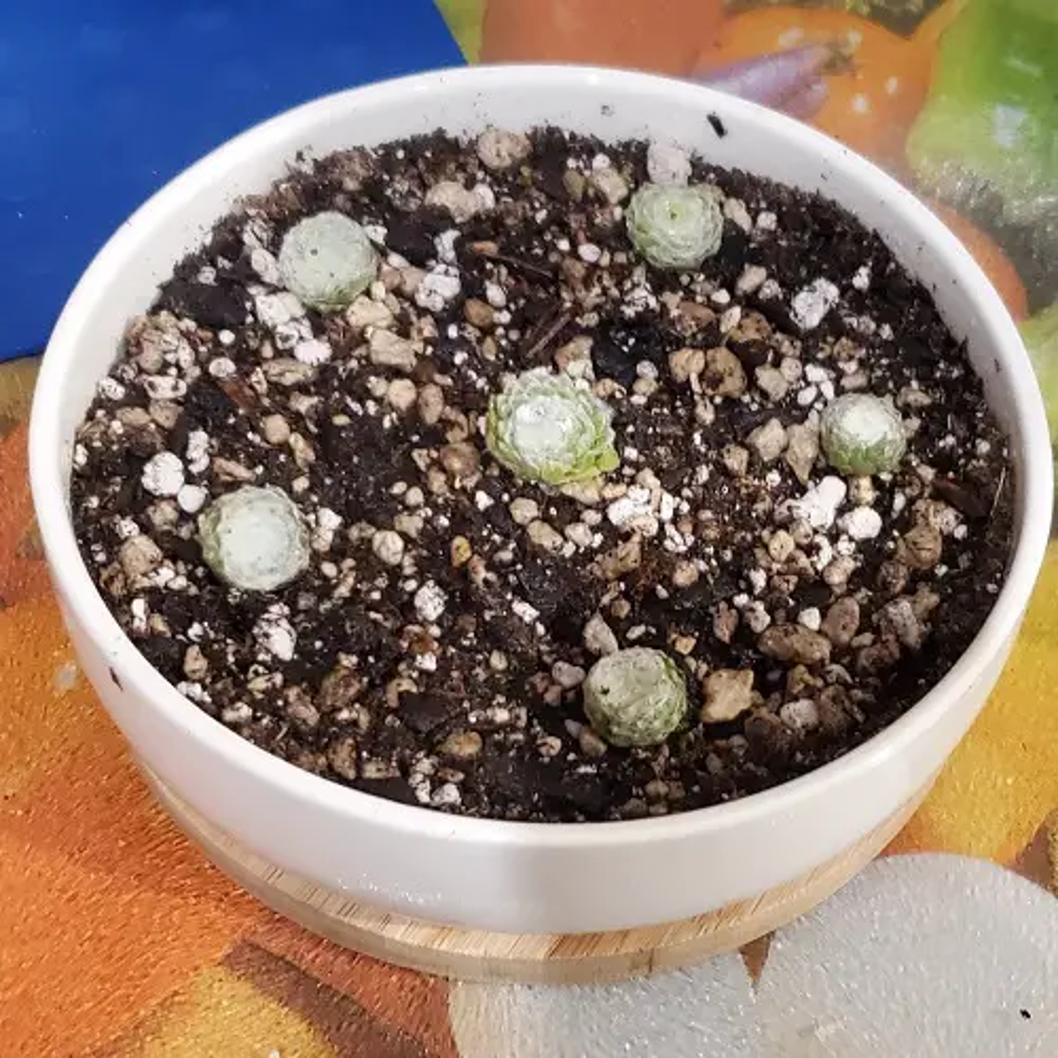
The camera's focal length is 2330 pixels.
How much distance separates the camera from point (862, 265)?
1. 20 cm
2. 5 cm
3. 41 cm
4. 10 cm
3
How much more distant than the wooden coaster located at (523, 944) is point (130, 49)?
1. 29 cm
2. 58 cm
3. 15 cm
3
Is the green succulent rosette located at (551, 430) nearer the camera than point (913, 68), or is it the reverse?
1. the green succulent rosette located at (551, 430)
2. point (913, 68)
1
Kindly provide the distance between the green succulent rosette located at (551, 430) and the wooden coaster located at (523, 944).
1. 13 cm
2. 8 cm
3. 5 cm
2
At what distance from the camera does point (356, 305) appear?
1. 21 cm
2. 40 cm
2
